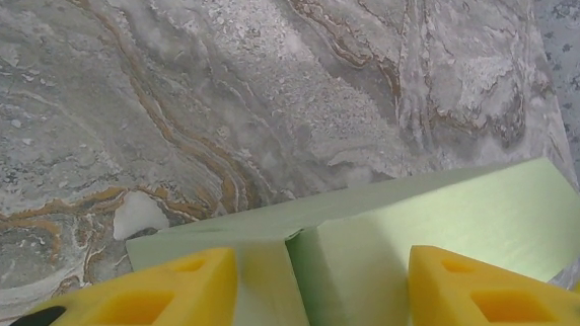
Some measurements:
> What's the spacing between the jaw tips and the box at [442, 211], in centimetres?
4.1 cm
